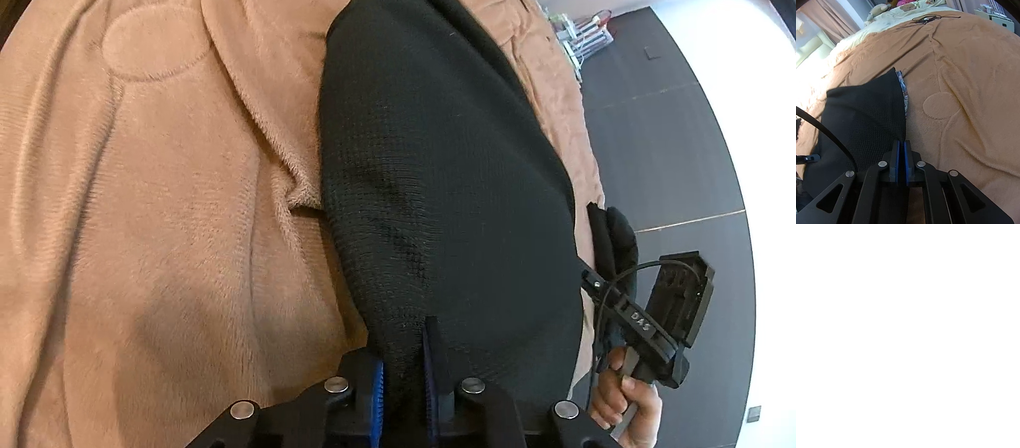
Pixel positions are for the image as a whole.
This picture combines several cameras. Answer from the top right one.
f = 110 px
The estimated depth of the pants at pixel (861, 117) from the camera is 167 millimetres.
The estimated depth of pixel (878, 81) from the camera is 223 millimetres.
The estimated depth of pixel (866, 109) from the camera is 174 millimetres.
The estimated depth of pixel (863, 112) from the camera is 172 millimetres.
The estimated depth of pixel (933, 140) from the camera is 133 millimetres.
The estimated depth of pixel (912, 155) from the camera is 85 millimetres.
